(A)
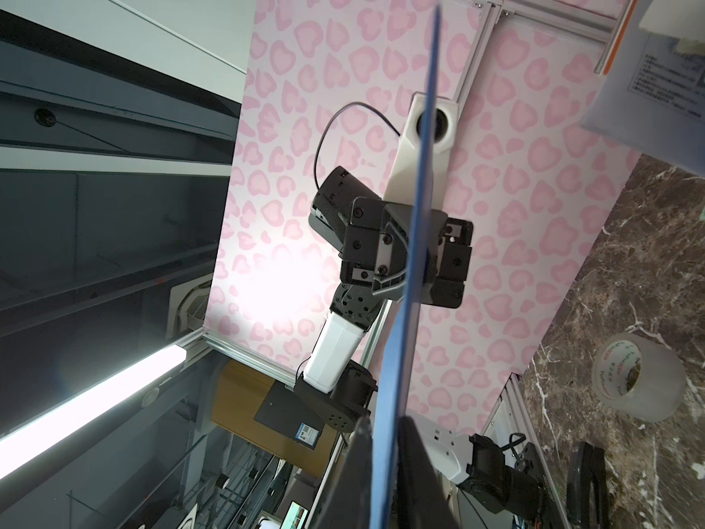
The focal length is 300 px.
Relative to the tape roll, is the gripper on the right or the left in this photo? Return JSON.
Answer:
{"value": "left"}
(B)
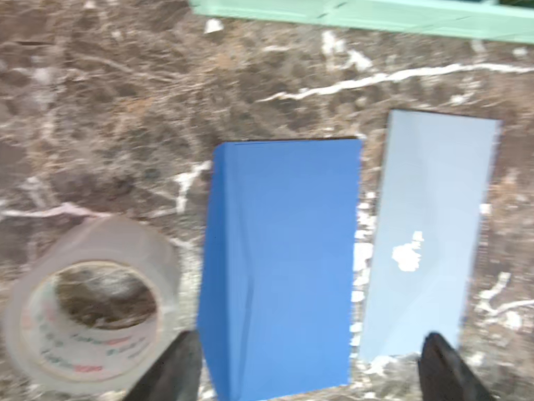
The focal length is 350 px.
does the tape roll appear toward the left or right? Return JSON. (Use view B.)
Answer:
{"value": "left"}
